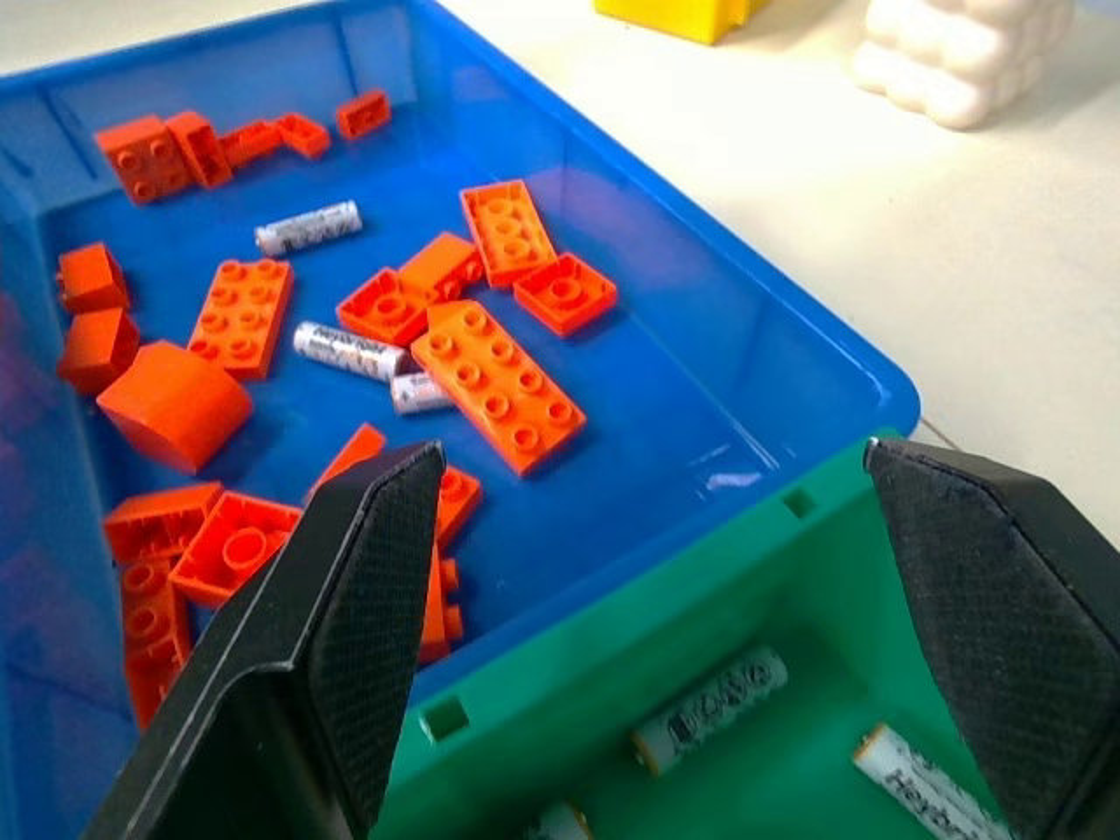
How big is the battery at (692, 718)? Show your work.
Physical size ≈ 4.8 cm
Endpoints: (638, 759), (778, 656)
Size in pixels = √((778 - 638)² + (759 - 656)²) = 174 px
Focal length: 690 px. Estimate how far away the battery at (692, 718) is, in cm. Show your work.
Depth = focal length × physical size / size in pixels = 690 × 4.8 / 174 = 19.0 cm
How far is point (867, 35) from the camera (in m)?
0.404
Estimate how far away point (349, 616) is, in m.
0.064
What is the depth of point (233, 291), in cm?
28.8
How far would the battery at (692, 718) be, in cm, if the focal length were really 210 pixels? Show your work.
Depth = focal length × physical size / size in pixels = 210 × 4.8 / 174 = 5.8 cm
